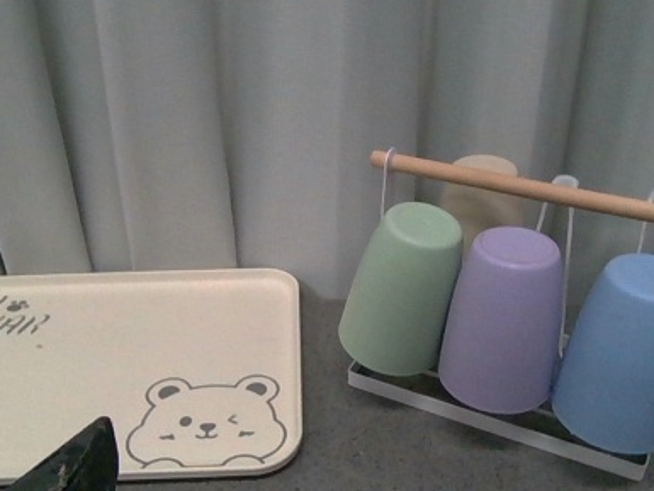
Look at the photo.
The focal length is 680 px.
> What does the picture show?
A cream tray with a cartoon bear on it sits beside a rack of upside-down pastel cups, in front of a grey curtain.
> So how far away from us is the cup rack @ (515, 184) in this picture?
48.0 cm
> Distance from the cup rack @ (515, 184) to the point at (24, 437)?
40.4 cm
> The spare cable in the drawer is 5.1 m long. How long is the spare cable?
5.1 m
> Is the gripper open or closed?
Can't tell from this view
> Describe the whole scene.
On a dark grey surface, a cream tray with a winking bear drawing is on the left, and a rack with a wooden bar holds upside-down cups on the right. Green, purple and blue cups are in front, with a beige one behind. A pale grey curtain hangs in the background, and a dark object pokes in at the lower left.
